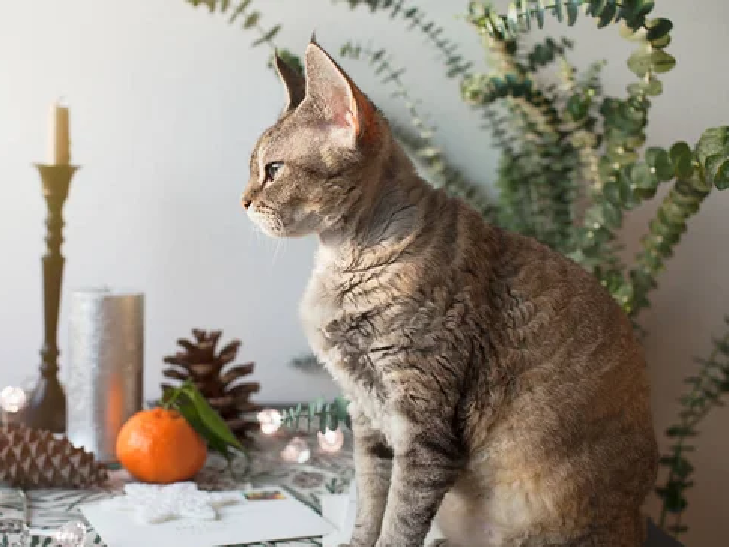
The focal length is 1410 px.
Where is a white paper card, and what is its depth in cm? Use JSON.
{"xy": [200, 532], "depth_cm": 96.2}
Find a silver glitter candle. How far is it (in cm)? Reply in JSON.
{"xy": [102, 367], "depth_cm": 111.8}
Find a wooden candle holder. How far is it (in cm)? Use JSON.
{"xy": [54, 263], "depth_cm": 119.6}
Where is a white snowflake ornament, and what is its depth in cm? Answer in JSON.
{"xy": [175, 502], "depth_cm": 100.2}
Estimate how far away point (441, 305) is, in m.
0.900
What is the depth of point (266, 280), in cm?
133.2
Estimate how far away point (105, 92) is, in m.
1.293
